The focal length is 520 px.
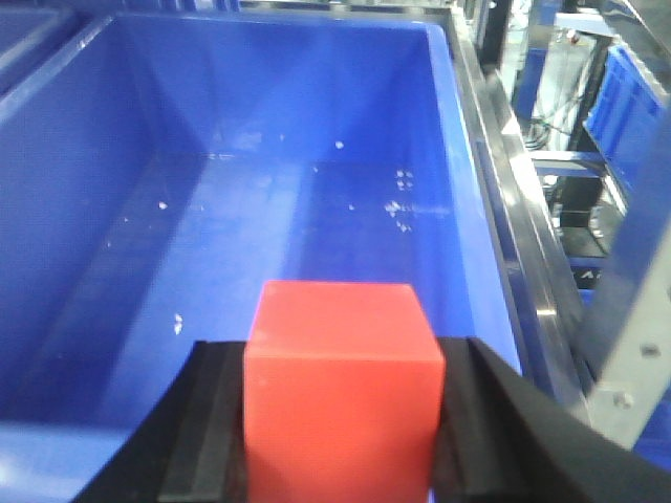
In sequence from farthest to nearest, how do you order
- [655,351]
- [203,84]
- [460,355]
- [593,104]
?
[593,104] → [203,84] → [655,351] → [460,355]

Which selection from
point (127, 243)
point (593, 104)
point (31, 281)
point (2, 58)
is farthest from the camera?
point (593, 104)

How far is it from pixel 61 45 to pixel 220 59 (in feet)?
0.513

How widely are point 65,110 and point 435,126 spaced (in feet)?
1.051

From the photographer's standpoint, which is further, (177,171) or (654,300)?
(177,171)

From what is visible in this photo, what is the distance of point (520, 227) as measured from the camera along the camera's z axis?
0.561 meters

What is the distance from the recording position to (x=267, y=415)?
8.5 cm

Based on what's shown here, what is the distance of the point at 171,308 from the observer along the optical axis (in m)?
0.466

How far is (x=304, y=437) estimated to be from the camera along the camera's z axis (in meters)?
0.084

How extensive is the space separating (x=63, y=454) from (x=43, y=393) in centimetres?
22.7

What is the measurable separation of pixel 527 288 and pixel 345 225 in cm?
19.1

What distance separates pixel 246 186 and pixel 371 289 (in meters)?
0.504

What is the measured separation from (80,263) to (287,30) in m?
0.311

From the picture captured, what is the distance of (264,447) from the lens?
8.2 cm

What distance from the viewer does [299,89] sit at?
0.585 meters

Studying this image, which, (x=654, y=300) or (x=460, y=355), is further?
(x=654, y=300)

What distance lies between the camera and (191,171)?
616 mm

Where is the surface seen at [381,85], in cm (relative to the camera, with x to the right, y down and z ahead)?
(5.1, -16.6, 57.5)

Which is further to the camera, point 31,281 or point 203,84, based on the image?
point 203,84

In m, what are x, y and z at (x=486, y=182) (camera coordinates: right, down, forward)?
(0.184, -0.063, 0.627)

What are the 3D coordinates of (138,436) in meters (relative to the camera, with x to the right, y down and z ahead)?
(-0.030, 0.031, 0.080)

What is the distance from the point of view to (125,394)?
403mm

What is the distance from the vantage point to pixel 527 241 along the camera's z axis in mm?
544
